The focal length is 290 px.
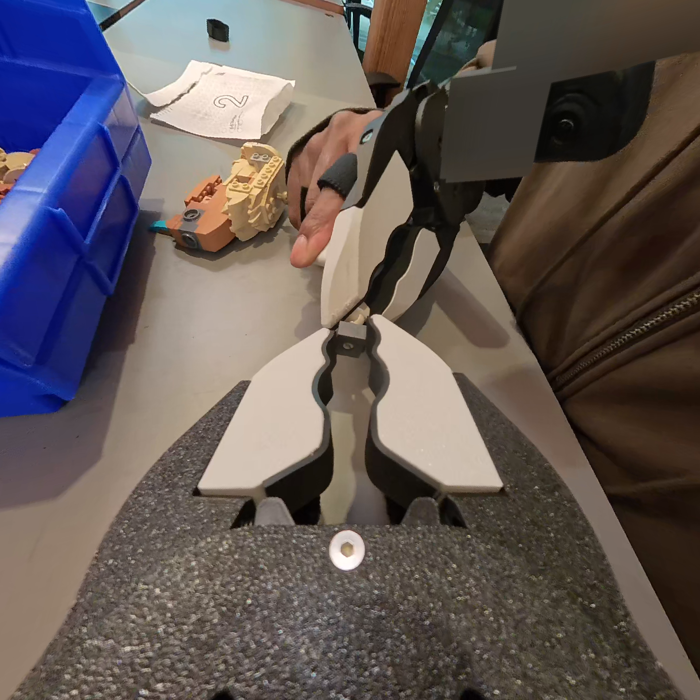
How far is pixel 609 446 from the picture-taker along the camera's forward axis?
0.182 m

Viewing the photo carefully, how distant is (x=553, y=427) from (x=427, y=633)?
208mm

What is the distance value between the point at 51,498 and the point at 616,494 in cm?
29.6

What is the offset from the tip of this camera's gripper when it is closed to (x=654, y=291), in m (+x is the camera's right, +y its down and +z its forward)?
(0.170, -0.023, 0.019)

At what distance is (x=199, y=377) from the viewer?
0.558ft

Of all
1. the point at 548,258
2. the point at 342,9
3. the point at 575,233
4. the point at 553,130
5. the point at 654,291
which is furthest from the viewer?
the point at 342,9

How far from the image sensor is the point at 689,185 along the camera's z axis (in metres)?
0.152

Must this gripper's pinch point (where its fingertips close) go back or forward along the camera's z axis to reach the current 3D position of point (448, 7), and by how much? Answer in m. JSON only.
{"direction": "forward", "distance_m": 0.981}

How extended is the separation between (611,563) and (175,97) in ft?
1.863

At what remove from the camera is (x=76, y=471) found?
134 millimetres

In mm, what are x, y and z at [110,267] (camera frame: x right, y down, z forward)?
(-131, -45, 160)

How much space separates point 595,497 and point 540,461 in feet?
0.545

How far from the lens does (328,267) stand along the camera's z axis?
138mm

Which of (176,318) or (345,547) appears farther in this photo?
(176,318)

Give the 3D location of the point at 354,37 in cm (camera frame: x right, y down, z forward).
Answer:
(2.3, -174.0, 163.3)

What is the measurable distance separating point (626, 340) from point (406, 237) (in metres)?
0.143

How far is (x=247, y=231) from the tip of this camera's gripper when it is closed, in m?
0.142

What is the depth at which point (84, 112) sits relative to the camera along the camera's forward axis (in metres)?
0.155

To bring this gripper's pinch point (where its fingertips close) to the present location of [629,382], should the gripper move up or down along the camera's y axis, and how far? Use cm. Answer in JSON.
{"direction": "down", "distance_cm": 2.9}

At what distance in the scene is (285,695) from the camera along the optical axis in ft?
0.119

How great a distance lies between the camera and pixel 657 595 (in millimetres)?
159

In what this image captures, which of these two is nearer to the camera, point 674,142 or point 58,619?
point 58,619

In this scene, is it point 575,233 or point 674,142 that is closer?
point 674,142

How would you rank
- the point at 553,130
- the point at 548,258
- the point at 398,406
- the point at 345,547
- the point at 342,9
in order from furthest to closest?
the point at 342,9 > the point at 548,258 > the point at 553,130 > the point at 398,406 > the point at 345,547

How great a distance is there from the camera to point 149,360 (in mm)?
169

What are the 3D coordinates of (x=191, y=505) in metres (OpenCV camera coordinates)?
(-0.032, 0.032, 0.060)

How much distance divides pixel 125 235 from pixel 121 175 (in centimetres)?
3.5
